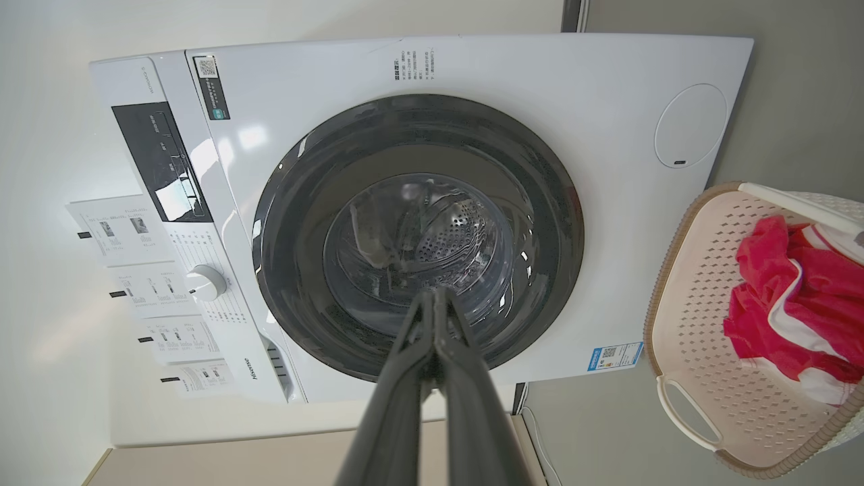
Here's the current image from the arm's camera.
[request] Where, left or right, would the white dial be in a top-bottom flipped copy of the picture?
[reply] left
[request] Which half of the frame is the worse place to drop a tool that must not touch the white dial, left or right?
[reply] left
